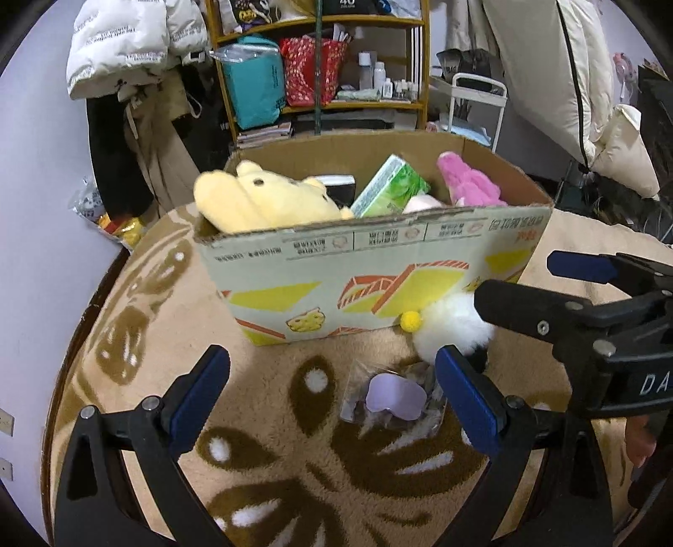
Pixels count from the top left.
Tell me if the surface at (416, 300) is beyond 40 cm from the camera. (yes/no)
no

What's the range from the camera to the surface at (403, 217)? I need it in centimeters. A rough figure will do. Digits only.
12

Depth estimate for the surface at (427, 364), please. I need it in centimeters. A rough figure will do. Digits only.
18

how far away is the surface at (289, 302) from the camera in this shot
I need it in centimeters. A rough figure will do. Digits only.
16

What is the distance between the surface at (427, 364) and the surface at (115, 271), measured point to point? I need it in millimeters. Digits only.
1234

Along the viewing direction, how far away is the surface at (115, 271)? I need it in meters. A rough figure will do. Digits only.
0.85

